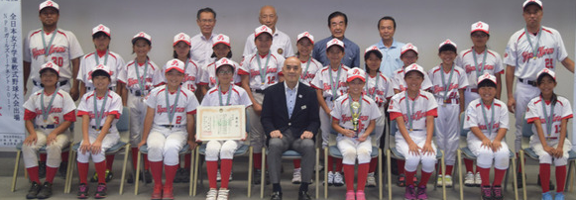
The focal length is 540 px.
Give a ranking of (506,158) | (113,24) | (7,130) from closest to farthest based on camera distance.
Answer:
(506,158), (7,130), (113,24)

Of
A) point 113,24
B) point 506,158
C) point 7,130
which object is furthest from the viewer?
point 113,24

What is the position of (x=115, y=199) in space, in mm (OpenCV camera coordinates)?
(-1605, 928, 5076)

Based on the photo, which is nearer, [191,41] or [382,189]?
[382,189]

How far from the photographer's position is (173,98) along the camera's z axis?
211 inches

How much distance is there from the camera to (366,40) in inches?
270

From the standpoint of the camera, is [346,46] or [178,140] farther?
[346,46]

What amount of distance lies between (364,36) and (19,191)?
14.0ft

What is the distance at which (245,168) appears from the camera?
656 centimetres

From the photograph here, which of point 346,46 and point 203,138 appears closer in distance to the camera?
point 203,138

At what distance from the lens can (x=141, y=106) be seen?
19.1ft

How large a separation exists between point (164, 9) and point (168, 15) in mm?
90

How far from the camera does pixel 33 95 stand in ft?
18.1

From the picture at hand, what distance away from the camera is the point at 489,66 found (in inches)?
220

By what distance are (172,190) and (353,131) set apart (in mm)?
1873

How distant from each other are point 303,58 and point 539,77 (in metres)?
2.36

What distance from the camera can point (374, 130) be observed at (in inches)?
209

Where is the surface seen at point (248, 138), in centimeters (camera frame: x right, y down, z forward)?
(-40, 38, 540)

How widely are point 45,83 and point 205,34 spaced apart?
176 cm

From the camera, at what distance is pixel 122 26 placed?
695 centimetres

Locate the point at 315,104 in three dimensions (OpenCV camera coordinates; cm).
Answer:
(27, 4, 522)

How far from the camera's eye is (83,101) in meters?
5.35

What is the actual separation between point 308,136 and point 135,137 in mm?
1980
